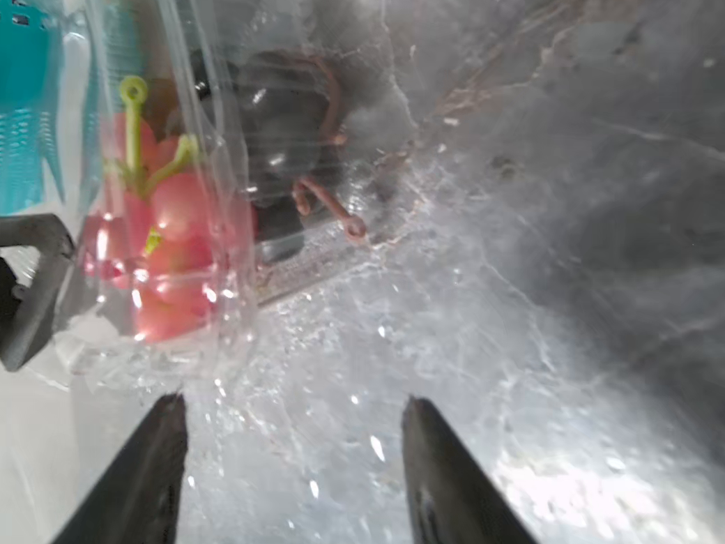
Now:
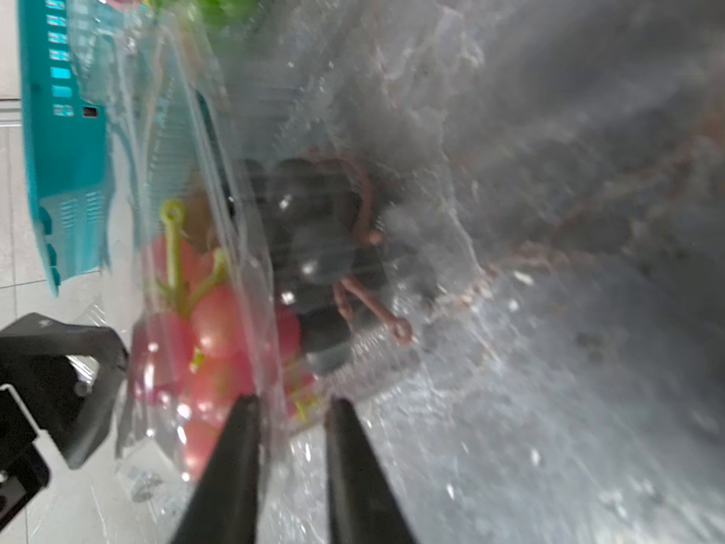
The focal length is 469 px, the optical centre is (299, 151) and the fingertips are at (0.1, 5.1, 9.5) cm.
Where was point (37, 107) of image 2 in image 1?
out of view
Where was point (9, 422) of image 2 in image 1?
out of view
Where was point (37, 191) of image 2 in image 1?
out of view
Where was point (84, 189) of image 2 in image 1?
[15, 103]
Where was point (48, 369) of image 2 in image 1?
out of view
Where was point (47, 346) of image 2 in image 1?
out of view
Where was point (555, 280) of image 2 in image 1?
[478, 116]
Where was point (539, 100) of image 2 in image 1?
out of view
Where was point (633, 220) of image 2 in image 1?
[542, 47]
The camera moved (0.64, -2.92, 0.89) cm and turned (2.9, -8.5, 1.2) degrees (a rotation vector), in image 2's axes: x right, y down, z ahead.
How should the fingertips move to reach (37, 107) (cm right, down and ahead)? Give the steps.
Match in image 1: out of view, so can't triangulate
Estimated depth ≈ 24.4 cm
Right of the camera = (x - centre x) * depth / focal length = (37 - 299) * 24.4 / 469 = -13.6 cm
Down from the camera = (y - centre y) * depth / focal length = (107 - 151) * 24.4 / 469 = -2.3 cm
Offset = (right, down, depth) - fingertips = (-13.6, -2.3, 24.4) - (0.1, 5.1, 9.5) = (-13.7, -7.4, 14.9) cm
Between the fingers? no
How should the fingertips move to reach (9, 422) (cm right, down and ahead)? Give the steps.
Match in image 1: out of view, so can't triangulate
Estimated depth ≈ 19.8 cm
Right of the camera ≈ -12.2 cm
Down from the camera ≈ 10.7 cm
Offset = (right, down, depth) - fingertips = (-12.2, 10.7, 19.8) - (0.1, 5.1, 9.5) = (-12.3, 5.6, 10.3) cm
Between the fingers? no
